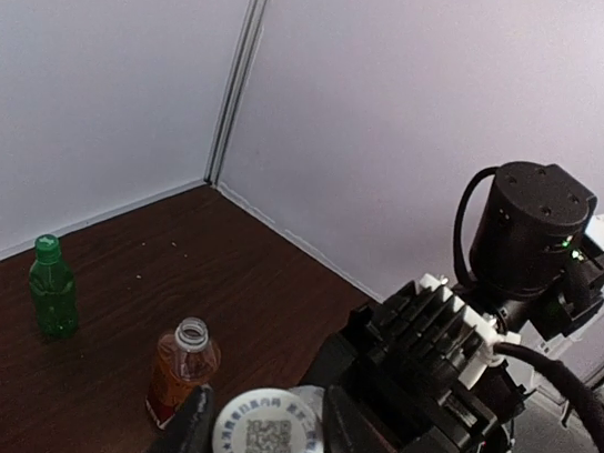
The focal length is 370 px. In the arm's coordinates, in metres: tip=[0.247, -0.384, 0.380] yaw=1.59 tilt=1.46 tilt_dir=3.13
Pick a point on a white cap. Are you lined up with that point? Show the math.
White cap: pixel (267, 426)
Spot straight below the gripper: (269, 404)
Error right in the picture ≈ -0.001 m
Error up in the picture ≈ -0.008 m
Picture right, in the arm's axes = (cos(yaw), sin(yaw)) = (cos(1.59), sin(1.59)) = (-0.019, 1.000)
Picture up, in the arm's axes = (-sin(yaw), cos(yaw)) = (-1.000, -0.019)
Move = error right × picture right + error up × picture up = -0.001 × (-0.019, 1.000) + (-0.008) × (-1.000, -0.019) = (0.008, -0.001) m
Target = tip + move = (0.247, -0.384) + (0.008, -0.001) = (0.255, -0.385) m
Distance to move = √(0.008² + (-0.001)²) = 0.008 m
Lined up (within 0.02 m)? 0.008 < 0.02, so yes
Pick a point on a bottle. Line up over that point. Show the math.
Bottle: pixel (51, 281)
Spot straight below the gripper: (269, 404)
Error right in the picture ≈ -0.200 m
Error up in the picture ≈ 0.242 m
Picture right, in the arm's axes = (cos(yaw), sin(yaw)) = (cos(1.59), sin(1.59)) = (-0.019, 1.000)
Picture up, in the arm's axes = (-sin(yaw), cos(yaw)) = (-1.000, -0.019)
Move = error right × picture right + error up × picture up = -0.200 × (-0.019, 1.000) + 0.242 × (-1.000, -0.019) = (-0.238, -0.205) m
Target = tip + move = (0.247, -0.384) + (-0.238, -0.205) = (0.009, -0.589) m
Distance to move = √((-0.238)² + (-0.205)²) = 0.314 m
Lined up already (within 0.02 m)? 0.314 ≥ 0.02, so no
